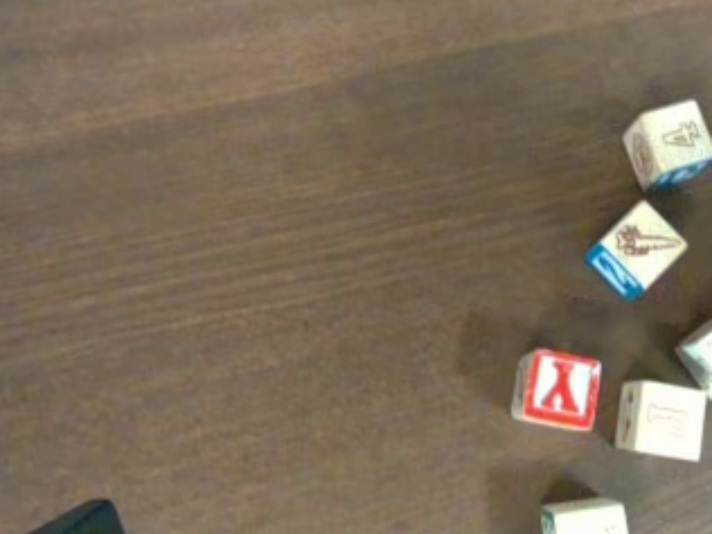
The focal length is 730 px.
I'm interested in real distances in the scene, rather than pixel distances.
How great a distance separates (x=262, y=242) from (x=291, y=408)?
7.8 cm

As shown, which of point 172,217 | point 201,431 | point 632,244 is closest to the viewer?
point 632,244

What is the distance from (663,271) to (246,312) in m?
0.201

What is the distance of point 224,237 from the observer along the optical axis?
356mm

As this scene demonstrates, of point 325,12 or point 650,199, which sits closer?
point 650,199

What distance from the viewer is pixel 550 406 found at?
0.301 metres

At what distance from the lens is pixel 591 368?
30.3 cm

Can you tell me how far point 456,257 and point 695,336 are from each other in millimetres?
119

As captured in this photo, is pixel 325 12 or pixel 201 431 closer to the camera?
pixel 201 431

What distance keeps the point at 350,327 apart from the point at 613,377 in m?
0.127

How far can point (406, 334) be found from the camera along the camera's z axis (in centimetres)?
34.2

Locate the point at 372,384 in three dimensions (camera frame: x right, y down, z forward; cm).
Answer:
(0.9, 5.4, 33.8)

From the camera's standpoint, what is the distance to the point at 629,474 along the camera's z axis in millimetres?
323

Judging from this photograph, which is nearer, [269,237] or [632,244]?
[632,244]

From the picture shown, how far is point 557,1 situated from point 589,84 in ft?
0.163

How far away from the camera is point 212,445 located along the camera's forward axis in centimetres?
33.5

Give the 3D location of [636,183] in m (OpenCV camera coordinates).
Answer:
(0.142, -0.043, 0.354)

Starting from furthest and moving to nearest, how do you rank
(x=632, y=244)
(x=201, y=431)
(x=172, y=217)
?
(x=172, y=217) → (x=201, y=431) → (x=632, y=244)

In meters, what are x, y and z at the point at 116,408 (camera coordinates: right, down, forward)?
(-0.102, 0.062, 0.341)

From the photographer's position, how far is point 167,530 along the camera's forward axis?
1.076 feet

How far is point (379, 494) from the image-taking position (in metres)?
0.327

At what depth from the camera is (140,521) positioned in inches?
12.98

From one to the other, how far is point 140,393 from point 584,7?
29.1cm
